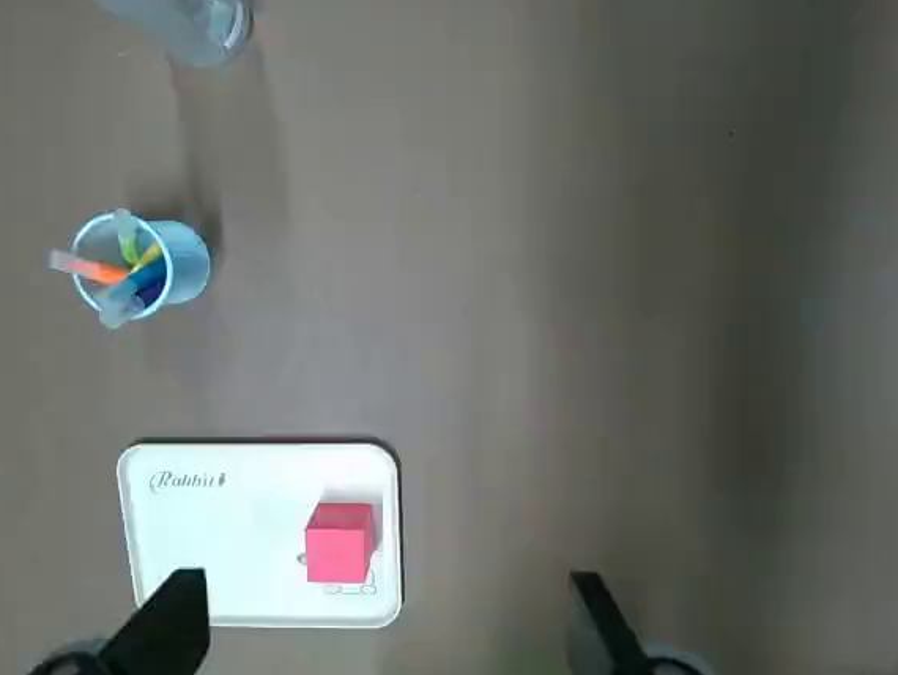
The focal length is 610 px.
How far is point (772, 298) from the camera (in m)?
0.60
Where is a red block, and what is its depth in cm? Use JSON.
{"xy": [337, 546], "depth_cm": 61.2}
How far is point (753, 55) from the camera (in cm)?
55.1
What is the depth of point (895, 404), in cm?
61.8
